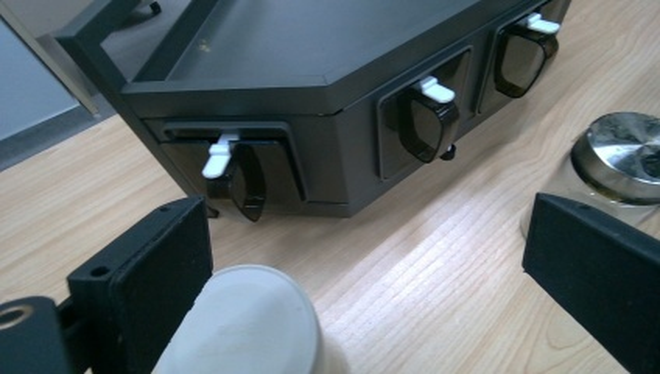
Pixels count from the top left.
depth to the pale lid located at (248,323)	4.4 inches
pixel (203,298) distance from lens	4.7 inches
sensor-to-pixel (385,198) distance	10.9 inches
